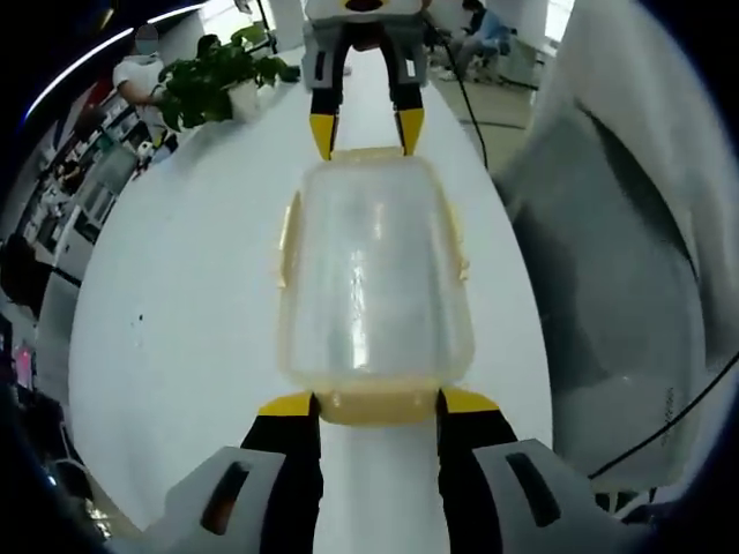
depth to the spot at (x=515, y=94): 199.6 cm
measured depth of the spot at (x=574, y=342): 20.5 cm
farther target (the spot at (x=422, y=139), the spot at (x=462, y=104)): the spot at (x=462, y=104)
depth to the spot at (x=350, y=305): 18.0 cm
